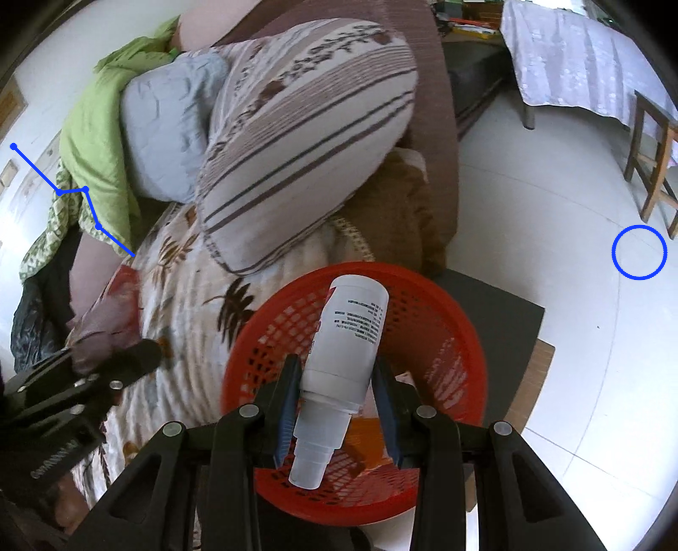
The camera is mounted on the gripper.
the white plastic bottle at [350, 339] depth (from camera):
4 inches
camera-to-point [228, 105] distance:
14 inches
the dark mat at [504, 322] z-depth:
12 inches
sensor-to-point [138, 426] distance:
9 inches
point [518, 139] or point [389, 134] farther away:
point [518, 139]
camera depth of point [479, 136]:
37 inches
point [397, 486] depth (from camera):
6 inches
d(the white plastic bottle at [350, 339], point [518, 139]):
54 inches
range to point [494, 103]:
42 inches
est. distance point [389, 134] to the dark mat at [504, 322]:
11 inches
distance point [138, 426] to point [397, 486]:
12 inches
